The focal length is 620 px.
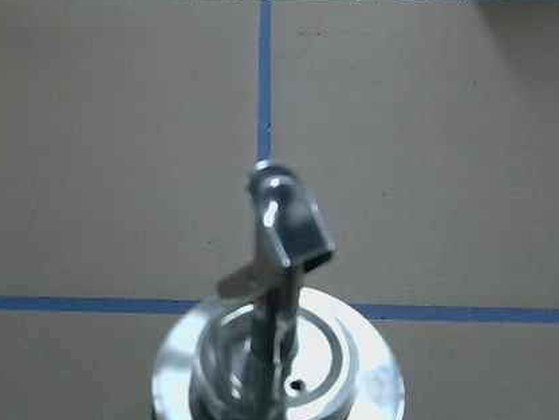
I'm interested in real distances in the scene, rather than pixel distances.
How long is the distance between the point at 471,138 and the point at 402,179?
0.075m

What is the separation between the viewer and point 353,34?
0.592 metres

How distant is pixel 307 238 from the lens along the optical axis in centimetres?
9.8

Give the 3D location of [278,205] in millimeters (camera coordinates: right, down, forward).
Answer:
(0, -1, 100)

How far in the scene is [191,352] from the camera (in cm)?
12.4

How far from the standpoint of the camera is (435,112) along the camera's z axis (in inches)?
19.75

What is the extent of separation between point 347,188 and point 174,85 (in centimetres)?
18.1

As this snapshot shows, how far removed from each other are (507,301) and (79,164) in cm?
29.0

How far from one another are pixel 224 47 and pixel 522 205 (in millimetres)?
288

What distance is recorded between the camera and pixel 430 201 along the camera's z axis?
0.422 metres

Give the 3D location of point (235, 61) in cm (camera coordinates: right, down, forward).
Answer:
(-3.9, -12.9, 54.6)

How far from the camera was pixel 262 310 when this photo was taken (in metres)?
0.111

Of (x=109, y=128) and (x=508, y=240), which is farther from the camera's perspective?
(x=109, y=128)

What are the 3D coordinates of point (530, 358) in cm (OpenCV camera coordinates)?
(13.1, 7.8, 33.3)

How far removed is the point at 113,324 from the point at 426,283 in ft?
0.594

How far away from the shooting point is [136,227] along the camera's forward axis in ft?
1.268

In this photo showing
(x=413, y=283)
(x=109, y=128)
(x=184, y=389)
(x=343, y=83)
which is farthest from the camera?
(x=343, y=83)

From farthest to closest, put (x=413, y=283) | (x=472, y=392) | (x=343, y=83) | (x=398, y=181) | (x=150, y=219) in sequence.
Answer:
1. (x=343, y=83)
2. (x=398, y=181)
3. (x=150, y=219)
4. (x=413, y=283)
5. (x=472, y=392)

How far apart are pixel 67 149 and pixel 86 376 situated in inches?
7.74

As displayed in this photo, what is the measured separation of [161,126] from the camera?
1.540 feet

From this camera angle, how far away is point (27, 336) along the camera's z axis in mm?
320

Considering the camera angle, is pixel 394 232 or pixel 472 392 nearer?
pixel 472 392

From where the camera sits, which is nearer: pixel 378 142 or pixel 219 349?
pixel 219 349
